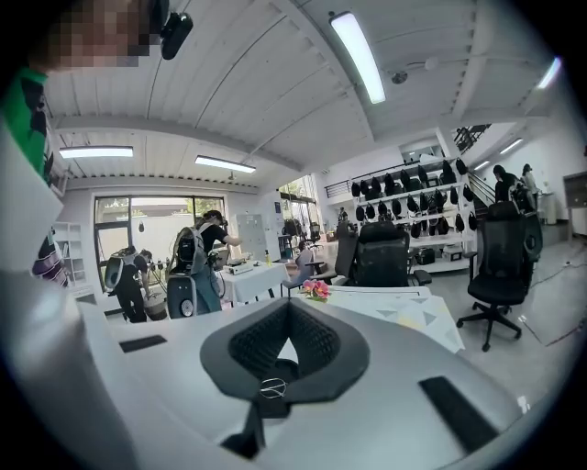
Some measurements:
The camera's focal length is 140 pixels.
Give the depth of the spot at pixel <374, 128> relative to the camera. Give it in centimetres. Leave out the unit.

217.5

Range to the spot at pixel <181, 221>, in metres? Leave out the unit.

3.183

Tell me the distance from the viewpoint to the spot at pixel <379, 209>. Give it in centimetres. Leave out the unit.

209.3

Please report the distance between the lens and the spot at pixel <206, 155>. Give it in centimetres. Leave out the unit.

235.6

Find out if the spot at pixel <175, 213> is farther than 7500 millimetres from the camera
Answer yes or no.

no

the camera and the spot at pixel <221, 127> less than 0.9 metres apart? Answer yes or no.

no

